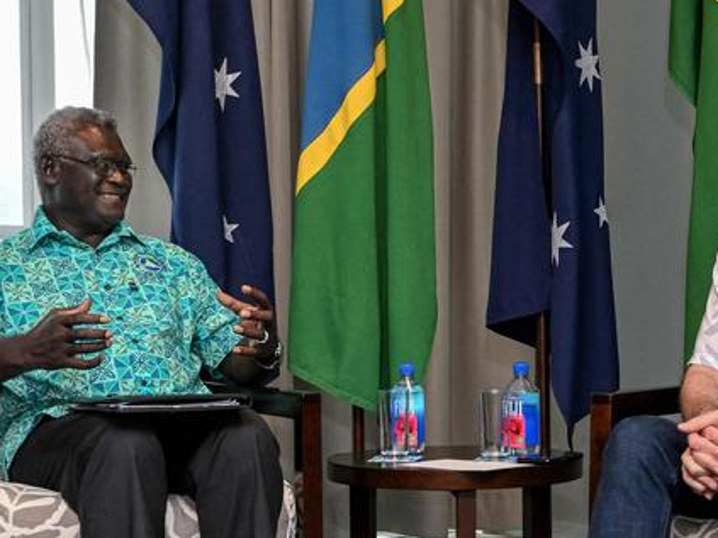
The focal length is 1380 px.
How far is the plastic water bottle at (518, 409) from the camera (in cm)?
291.6
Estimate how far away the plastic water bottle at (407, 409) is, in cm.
294.3
